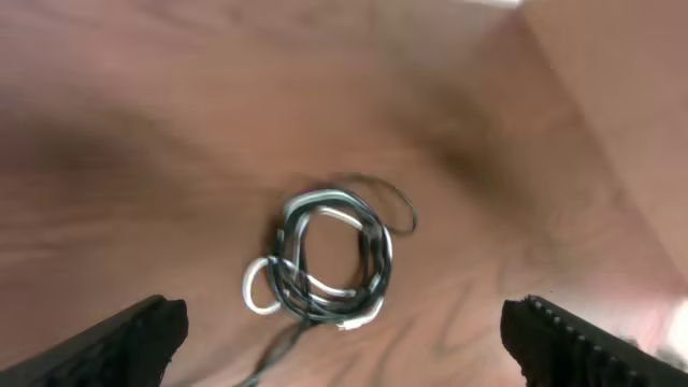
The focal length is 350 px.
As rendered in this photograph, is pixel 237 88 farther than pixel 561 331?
Yes

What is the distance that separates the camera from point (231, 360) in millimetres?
297

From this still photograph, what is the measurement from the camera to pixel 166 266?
0.985 ft

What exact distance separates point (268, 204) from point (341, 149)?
12.6cm

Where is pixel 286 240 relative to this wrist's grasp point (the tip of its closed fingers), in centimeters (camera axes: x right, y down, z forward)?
(-6.0, 1.4, 26.1)

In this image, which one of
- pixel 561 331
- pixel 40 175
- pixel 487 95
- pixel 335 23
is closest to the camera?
pixel 561 331

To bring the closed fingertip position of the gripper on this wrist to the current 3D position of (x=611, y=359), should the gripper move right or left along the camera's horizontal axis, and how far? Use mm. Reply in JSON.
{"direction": "right", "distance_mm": 49}

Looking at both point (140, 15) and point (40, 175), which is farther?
point (140, 15)

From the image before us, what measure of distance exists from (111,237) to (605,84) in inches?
38.55

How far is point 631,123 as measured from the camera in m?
0.776

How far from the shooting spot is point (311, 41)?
0.492 m

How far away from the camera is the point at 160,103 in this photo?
35.2cm

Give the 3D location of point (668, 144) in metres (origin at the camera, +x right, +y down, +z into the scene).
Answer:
(0.689, -0.106, 0.741)

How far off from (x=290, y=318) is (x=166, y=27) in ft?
1.132

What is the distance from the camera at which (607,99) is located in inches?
31.38

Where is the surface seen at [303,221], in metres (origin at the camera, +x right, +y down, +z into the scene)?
(-0.046, 0.030, 0.371)

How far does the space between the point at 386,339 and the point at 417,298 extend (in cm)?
6.5

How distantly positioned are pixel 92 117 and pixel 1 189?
90mm

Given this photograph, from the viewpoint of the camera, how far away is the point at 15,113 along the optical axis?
28.9 cm

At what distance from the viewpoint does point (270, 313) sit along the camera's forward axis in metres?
0.327

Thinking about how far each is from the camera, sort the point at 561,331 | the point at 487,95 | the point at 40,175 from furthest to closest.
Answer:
1. the point at 487,95
2. the point at 40,175
3. the point at 561,331

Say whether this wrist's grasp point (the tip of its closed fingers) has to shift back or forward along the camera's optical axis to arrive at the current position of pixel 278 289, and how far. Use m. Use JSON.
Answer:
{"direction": "forward", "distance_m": 0.236}

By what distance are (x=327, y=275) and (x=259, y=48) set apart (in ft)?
0.964

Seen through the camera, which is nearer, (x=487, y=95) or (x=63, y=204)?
(x=63, y=204)

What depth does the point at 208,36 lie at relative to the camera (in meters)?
0.411

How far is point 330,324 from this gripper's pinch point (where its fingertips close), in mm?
273

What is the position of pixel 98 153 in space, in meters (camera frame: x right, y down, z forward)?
(-0.221, -0.036, 0.307)
